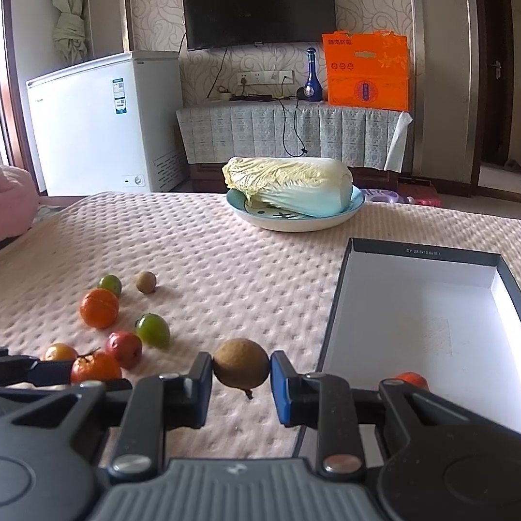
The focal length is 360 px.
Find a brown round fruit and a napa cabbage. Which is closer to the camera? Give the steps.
Brown round fruit: at (241, 363), depth ≈ 13.1 cm
Napa cabbage: at (289, 186), depth ≈ 47.9 cm
Depths: 13.1 < 47.9
Answer: brown round fruit
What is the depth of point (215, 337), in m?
0.31
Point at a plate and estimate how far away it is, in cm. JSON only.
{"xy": [296, 222], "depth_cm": 44.4}
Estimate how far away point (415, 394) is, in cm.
7.9
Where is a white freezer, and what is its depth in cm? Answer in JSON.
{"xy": [97, 121], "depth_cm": 173.9}
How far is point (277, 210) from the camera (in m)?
0.53
